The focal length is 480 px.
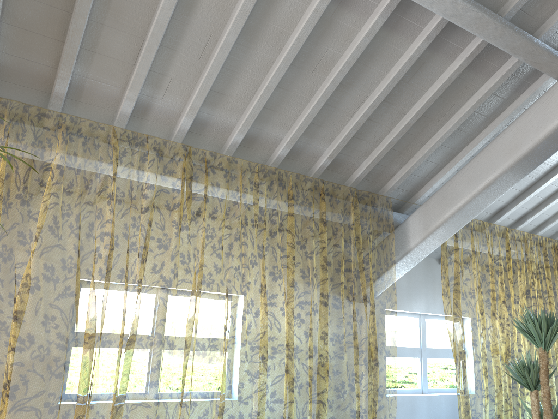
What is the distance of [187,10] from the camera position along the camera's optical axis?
293cm

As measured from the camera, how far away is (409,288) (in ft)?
18.8

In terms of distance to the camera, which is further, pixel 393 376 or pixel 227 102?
pixel 393 376

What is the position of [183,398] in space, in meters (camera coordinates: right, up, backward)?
(-1.56, -3.10, -7.92)

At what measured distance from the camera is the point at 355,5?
313 centimetres

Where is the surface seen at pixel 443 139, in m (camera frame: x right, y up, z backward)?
(1.44, 0.61, -4.23)

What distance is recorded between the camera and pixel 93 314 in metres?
17.4

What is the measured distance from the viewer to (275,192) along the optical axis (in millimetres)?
9416

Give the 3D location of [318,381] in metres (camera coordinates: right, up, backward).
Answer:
(0.96, -4.18, -11.78)

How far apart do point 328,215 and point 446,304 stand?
5.50 metres

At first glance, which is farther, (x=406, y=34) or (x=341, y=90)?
(x=341, y=90)

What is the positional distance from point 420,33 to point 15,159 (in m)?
7.61

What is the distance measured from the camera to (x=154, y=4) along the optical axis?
2.86 m

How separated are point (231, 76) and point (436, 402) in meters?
4.43

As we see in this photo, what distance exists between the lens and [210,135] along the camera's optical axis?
3.75 metres

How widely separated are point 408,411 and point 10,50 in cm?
504

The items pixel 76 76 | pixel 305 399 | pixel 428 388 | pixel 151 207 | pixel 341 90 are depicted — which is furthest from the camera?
pixel 151 207

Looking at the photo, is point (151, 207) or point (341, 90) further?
point (151, 207)

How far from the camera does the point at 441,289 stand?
6.03 m

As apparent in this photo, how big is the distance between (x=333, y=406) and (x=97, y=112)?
277 inches

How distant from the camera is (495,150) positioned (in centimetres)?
398

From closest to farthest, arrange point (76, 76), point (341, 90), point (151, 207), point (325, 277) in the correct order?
1. point (76, 76)
2. point (341, 90)
3. point (151, 207)
4. point (325, 277)

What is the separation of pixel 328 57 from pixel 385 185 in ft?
5.50
